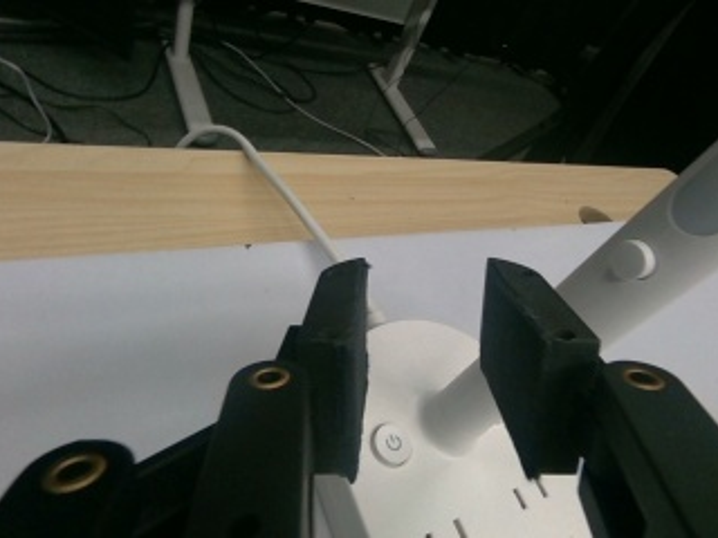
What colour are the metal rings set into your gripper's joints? The metal rings are a brassy gold colour.
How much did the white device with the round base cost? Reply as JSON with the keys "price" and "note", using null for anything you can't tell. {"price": null, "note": "The price can't be told from the photo."}
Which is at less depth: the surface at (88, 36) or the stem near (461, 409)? stem near (461, 409)
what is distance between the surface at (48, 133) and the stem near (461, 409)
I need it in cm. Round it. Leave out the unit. 130
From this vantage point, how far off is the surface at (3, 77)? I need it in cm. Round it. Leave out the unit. 121
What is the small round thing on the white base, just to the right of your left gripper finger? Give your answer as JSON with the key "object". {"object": "power button"}
